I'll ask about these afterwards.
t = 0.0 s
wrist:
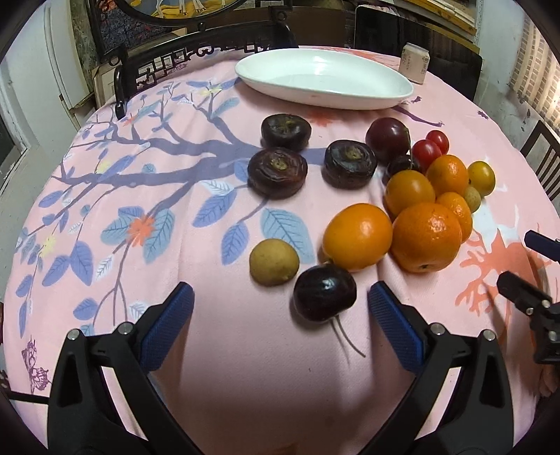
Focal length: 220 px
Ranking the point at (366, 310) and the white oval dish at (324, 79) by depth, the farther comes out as the white oval dish at (324, 79).
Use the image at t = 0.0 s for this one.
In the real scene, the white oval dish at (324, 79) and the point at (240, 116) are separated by 17 cm, point to point.
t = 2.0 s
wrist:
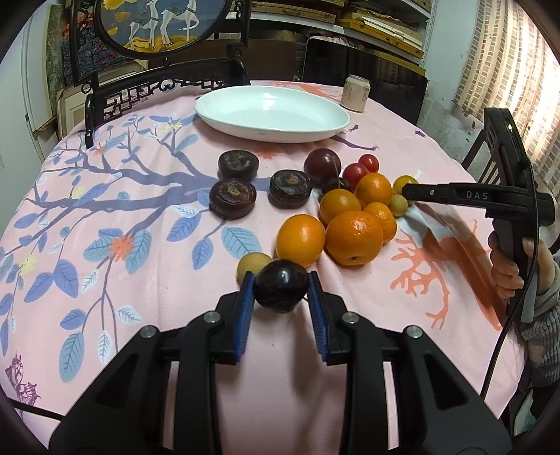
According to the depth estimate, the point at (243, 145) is 27 cm from the camera.
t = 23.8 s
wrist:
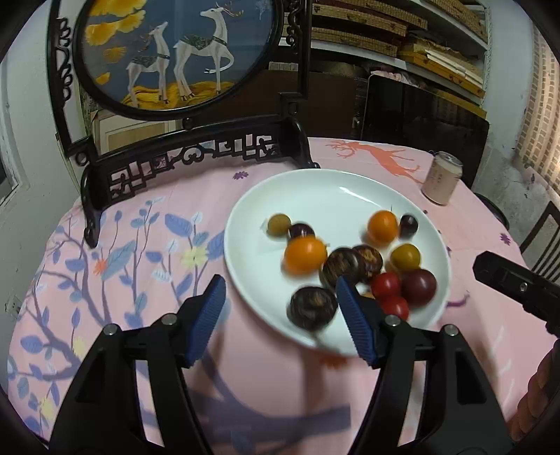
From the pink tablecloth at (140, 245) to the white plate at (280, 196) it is 19 cm.
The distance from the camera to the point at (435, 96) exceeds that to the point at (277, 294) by 58 cm.
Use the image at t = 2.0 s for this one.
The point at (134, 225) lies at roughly 16 cm from the camera.
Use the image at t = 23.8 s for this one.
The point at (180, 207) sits 28 cm from the camera.
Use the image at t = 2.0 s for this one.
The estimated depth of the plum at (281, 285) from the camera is 10 cm.
